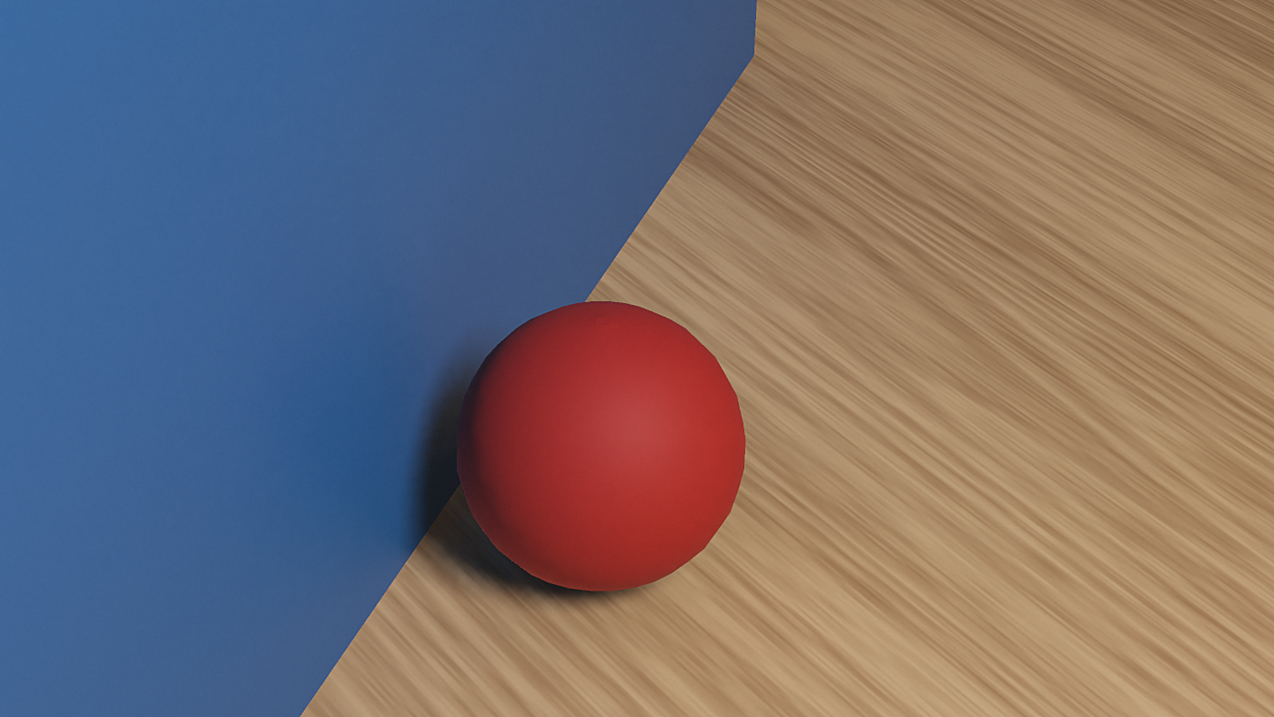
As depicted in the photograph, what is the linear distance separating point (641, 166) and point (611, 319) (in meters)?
0.129

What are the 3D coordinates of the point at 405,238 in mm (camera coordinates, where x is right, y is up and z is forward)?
(-38, 20, 453)

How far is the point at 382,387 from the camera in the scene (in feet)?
1.496

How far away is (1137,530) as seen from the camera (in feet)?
1.634

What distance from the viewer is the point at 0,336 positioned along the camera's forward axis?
1.070 feet

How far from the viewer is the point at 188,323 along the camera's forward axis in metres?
0.377

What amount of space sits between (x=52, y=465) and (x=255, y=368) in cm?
6.1

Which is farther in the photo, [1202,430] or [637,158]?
[637,158]

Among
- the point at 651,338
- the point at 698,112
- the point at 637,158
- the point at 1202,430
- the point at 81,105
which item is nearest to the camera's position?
the point at 81,105

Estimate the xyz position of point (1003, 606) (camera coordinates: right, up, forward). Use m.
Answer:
(0.063, -0.043, 0.477)

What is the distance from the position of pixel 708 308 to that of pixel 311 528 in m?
0.146

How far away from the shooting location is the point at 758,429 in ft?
1.717

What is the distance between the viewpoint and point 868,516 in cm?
50.0

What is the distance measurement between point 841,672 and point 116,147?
0.170 metres

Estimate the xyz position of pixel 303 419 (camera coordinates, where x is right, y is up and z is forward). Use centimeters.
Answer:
(-5.1, -0.9, 42.5)

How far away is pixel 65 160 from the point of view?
33.4 centimetres

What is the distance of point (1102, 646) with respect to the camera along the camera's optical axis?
18.45 inches

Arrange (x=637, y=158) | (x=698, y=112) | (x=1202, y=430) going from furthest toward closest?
(x=698, y=112) → (x=637, y=158) → (x=1202, y=430)

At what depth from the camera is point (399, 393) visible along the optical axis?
46.5cm

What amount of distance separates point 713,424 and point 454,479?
65 mm

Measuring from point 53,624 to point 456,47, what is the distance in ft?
0.470

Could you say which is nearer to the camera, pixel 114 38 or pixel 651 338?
pixel 114 38

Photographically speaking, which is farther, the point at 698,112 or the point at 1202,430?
the point at 698,112
